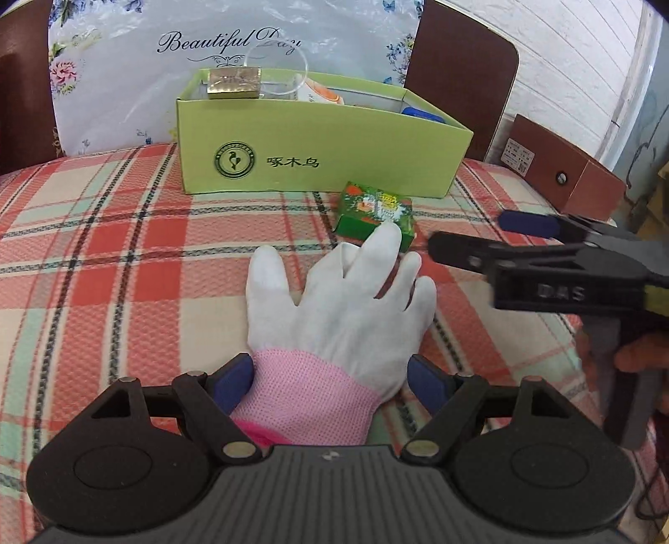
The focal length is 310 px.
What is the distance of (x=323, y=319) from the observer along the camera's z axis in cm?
16.0

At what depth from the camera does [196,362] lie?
6.03 inches

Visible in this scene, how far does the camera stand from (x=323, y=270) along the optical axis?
0.185 m

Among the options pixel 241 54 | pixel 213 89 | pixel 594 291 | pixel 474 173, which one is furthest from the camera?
pixel 474 173

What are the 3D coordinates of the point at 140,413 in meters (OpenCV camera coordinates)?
(-0.053, 0.036, 0.069)

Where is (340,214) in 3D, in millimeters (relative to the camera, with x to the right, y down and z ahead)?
(8, -54, 241)

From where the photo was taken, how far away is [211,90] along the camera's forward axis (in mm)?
179

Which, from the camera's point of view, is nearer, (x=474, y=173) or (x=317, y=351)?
(x=317, y=351)

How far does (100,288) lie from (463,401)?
21.3cm

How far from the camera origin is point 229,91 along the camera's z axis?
0.605ft

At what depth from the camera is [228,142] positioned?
22.3 centimetres

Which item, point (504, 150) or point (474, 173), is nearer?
point (474, 173)

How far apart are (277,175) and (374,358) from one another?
0.604 ft

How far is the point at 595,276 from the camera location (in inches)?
3.62

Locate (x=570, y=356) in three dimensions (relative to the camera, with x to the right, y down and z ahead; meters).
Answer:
(0.212, 0.064, 0.207)

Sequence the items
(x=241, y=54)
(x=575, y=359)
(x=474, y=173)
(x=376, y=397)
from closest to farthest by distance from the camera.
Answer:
(x=376, y=397) < (x=575, y=359) < (x=241, y=54) < (x=474, y=173)

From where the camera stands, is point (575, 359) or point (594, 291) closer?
point (594, 291)

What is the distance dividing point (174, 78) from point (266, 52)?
116mm

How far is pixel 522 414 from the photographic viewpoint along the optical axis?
67mm

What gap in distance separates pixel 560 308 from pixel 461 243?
67 mm

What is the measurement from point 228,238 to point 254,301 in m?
0.071

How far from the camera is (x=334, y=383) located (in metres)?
0.138

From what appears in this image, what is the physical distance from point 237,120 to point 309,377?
0.640 feet
